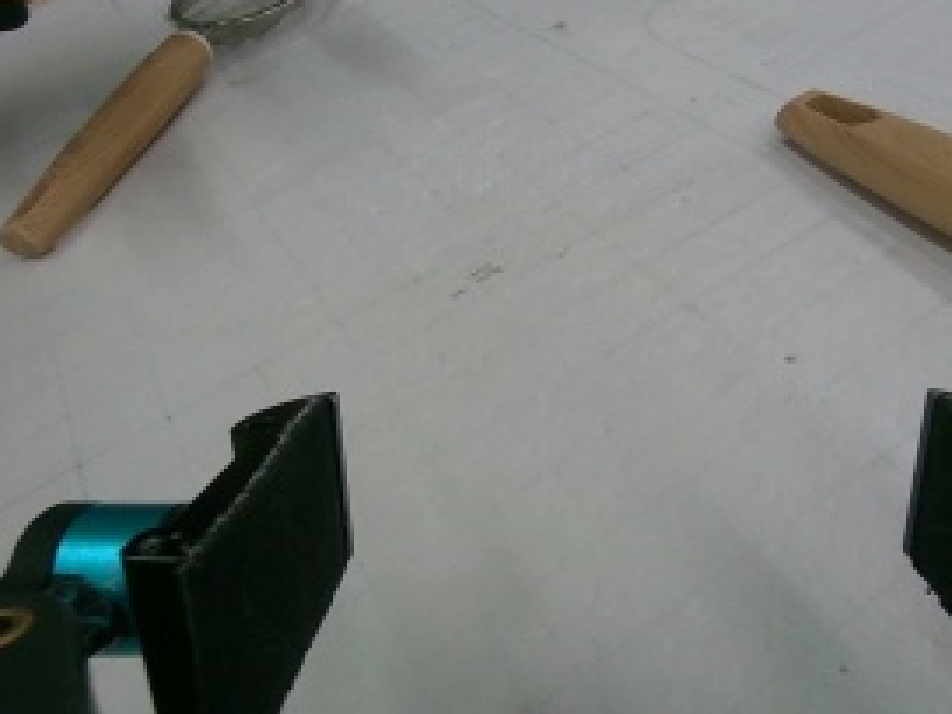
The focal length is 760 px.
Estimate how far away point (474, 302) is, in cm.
19.8
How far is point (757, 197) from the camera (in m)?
0.205
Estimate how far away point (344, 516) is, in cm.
10.1
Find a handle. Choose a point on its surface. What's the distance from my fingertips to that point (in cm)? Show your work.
Where the fingertips would meet: pixel (610, 466), depth ~ 11.2 cm
Handle: pixel (138, 106), depth ~ 28.4 cm
Forward = object depth - fingertip depth = 28.4 - 11.2 = 17.2 cm
Right of the fingertips ~ -16.3 cm
Down from the fingertips ~ -12.2 cm
Straight-line distance = sqrt(forward**2 + right**2 + down**2) = sqrt(17.2**2 + (-16.3)**2 + (-12.2)**2) = 26.7 cm
